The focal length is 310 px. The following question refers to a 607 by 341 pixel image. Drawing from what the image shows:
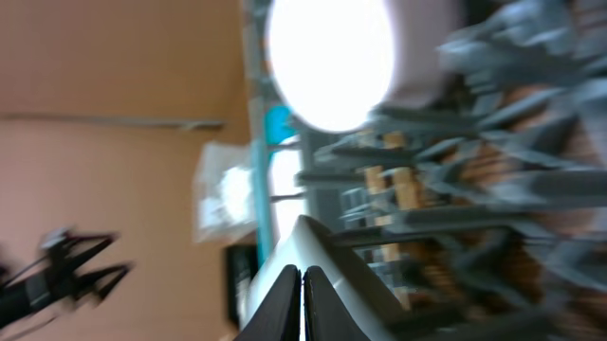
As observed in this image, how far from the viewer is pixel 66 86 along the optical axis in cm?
80.1

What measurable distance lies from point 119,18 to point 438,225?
0.672 metres

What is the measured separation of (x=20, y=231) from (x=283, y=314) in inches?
45.11

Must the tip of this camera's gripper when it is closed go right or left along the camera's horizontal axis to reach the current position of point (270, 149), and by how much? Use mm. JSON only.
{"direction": "left", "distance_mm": 29}

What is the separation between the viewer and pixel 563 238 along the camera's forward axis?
5.91 inches

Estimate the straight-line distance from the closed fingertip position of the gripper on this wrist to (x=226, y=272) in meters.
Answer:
0.832

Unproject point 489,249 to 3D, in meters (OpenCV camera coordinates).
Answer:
(0.113, 0.048, 0.182)

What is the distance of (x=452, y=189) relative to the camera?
0.656ft

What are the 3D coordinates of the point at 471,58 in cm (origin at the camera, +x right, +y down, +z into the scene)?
(6.2, -4.0, 11.1)

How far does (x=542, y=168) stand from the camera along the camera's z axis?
0.150 metres

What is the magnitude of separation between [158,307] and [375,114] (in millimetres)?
1051

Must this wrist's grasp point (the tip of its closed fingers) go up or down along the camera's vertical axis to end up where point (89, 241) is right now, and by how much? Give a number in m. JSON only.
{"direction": "down", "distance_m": 0.083}

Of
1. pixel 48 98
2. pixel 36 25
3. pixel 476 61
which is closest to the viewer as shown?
pixel 476 61

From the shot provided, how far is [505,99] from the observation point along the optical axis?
0.172m

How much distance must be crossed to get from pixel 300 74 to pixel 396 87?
64 mm

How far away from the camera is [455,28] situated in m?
0.164

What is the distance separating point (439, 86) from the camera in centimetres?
16.7

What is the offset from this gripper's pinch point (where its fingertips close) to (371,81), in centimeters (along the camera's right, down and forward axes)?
(3.6, -8.0, 6.3)

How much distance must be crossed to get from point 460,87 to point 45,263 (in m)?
0.592

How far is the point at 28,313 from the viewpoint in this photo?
0.462m

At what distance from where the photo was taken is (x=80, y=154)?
0.995 meters

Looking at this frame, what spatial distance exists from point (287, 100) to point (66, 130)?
1.105m

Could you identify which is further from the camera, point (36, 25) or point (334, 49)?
point (36, 25)

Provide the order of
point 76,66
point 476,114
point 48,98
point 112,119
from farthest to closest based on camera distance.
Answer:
point 112,119 → point 48,98 → point 76,66 → point 476,114

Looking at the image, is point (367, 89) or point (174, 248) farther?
point (174, 248)

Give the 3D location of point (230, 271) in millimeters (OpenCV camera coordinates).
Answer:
(-191, 279, 838)
